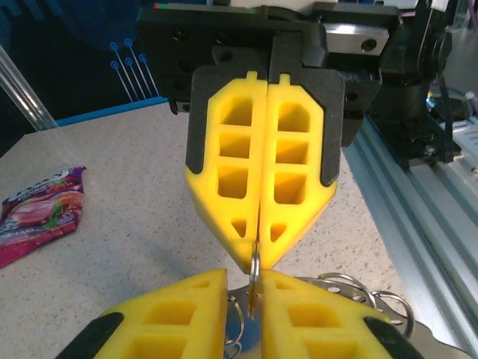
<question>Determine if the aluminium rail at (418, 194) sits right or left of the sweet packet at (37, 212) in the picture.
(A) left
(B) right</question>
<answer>(B)</answer>
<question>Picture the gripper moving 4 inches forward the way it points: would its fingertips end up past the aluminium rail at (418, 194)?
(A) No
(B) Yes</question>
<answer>(A)</answer>
